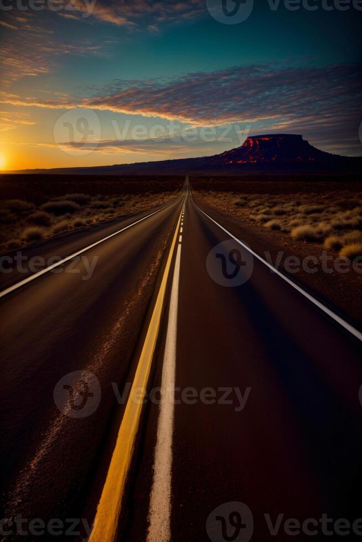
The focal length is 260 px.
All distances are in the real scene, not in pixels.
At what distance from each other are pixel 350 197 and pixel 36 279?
36.6 m

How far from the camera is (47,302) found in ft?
17.8

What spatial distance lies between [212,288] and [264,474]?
439 centimetres

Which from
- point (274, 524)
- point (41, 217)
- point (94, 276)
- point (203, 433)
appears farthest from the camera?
point (41, 217)

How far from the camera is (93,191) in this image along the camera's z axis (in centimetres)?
5219

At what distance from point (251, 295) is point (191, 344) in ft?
8.04

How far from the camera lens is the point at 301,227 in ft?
42.7

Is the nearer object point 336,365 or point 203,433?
point 203,433

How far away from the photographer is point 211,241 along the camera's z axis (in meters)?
11.6

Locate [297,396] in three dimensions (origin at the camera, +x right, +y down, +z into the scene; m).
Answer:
(1.34, 1.45, 2.98)

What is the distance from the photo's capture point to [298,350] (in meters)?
3.83

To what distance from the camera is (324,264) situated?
8.41 metres

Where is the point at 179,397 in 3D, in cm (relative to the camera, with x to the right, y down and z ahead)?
(-2, 145, 296)

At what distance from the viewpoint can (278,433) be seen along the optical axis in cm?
250

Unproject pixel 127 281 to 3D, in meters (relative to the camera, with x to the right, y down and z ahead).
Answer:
(-1.41, 0.28, 6.74)

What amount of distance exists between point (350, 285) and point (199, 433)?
5902 millimetres

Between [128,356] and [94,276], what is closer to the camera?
[128,356]

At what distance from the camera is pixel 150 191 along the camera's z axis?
2586 inches

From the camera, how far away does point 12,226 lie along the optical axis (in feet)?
52.6

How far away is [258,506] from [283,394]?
1.33 meters

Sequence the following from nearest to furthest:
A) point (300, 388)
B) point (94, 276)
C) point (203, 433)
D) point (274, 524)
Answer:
1. point (274, 524)
2. point (203, 433)
3. point (300, 388)
4. point (94, 276)

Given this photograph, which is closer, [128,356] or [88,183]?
[128,356]

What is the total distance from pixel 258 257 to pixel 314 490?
25.0 feet
